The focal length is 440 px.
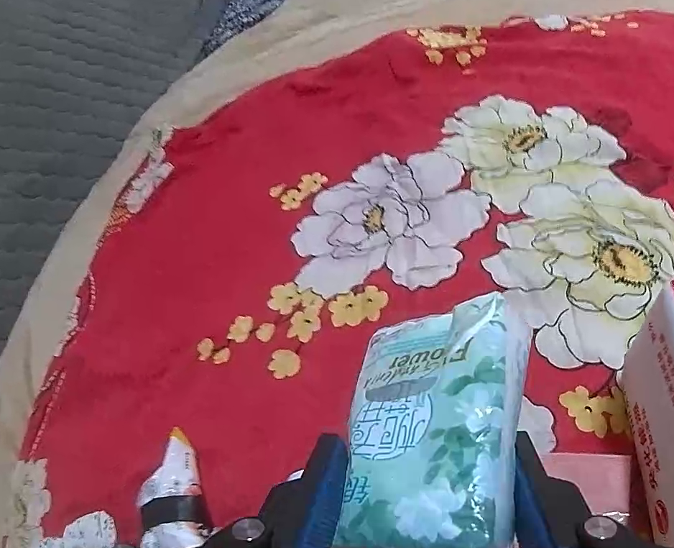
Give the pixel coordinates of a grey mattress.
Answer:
[0,113]

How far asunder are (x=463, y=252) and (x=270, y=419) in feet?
0.541

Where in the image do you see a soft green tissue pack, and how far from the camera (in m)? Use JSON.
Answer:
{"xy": [438, 423], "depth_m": 0.104}

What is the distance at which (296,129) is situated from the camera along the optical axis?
0.492m

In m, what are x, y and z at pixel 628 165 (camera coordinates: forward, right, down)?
(0.280, 0.219, -0.093)

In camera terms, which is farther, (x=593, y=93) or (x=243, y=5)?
(x=243, y=5)

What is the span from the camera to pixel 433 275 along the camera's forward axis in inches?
11.07

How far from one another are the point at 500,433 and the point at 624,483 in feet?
0.345

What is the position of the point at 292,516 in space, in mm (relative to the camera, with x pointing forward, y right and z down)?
(79, -11, 48)

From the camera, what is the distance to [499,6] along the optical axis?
603mm

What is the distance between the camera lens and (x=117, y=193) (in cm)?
63.1

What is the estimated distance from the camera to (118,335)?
390 millimetres

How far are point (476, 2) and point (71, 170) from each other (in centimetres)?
79.5

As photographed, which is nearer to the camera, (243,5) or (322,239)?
(322,239)

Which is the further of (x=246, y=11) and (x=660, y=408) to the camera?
(x=246, y=11)

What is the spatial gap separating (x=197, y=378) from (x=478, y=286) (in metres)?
0.207

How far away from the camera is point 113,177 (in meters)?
0.711

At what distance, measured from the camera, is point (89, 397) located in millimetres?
353

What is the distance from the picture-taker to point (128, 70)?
2.967 feet
